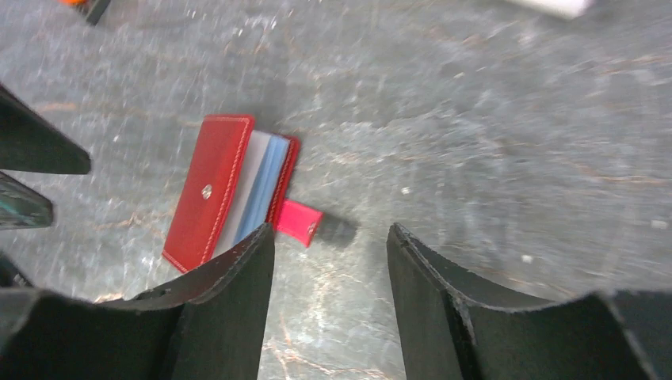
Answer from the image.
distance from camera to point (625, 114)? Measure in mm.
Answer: 167mm
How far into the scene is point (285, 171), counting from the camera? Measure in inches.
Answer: 9.0in
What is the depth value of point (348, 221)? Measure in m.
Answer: 0.213m
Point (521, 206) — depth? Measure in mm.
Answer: 178mm
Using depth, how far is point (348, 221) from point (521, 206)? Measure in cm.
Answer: 9.6cm
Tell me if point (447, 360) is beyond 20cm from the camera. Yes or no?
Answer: no
